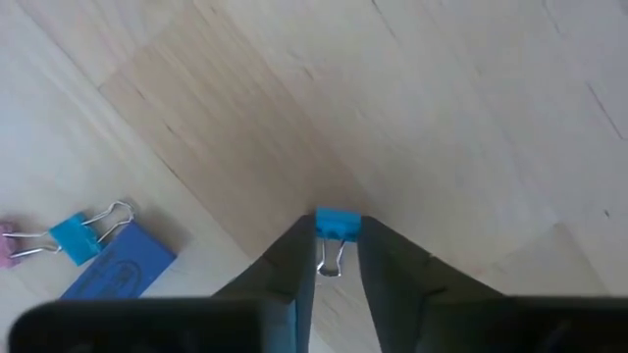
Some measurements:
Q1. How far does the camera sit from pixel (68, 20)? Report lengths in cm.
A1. Approximately 9.5 centimeters.

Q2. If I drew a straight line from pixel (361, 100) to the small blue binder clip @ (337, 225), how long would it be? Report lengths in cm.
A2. Approximately 4.0 centimeters.

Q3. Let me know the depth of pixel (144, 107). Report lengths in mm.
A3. Approximately 100 millimeters.

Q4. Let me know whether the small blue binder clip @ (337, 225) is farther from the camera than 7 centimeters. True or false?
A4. True.

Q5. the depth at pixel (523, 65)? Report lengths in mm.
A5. Approximately 98 millimeters.

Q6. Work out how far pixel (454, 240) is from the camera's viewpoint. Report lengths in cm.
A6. Approximately 10.9 centimeters.

